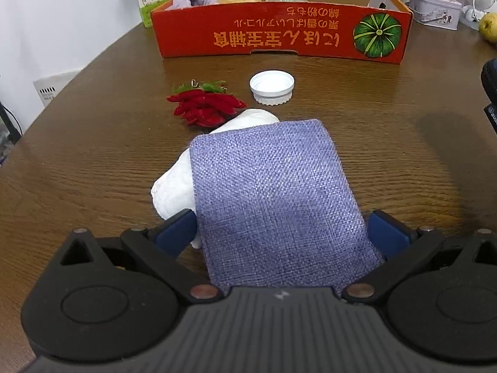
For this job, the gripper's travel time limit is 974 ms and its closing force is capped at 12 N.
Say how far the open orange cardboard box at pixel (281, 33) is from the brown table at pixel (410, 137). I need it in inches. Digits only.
7.4
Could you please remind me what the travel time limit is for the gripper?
It is 974 ms.
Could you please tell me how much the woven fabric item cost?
Sorry, the photo can't show its price.
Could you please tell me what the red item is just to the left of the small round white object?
A red flower with green leaves.
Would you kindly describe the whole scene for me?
A black gripper reaches over a brown wooden table towards a piece of bluish-purple woven fabric that partly covers something white. Beyond it are a red flower, a white ridged cap and a reddish-orange box with printed writing. A pale wall and a few other items are visible around the edges.
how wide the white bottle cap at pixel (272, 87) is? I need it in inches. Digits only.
1.6
